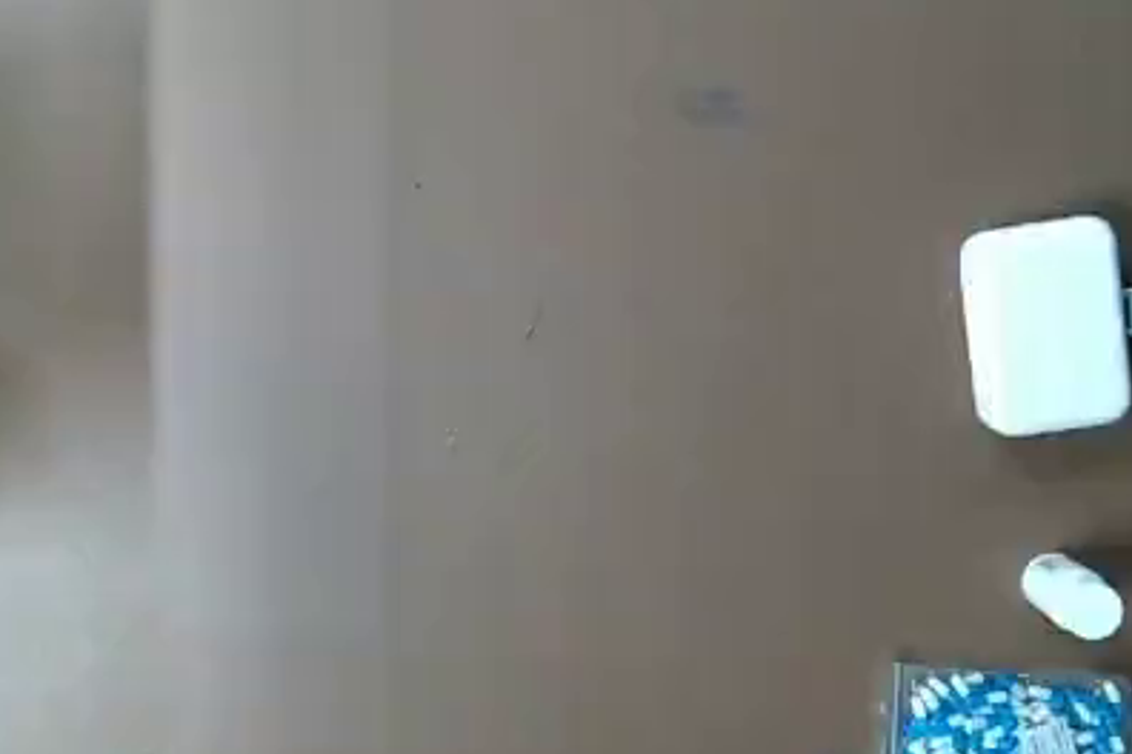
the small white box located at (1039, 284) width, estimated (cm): 8.0
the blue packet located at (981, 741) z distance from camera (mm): 616
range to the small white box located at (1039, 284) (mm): 565
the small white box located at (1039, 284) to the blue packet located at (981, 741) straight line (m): 0.256
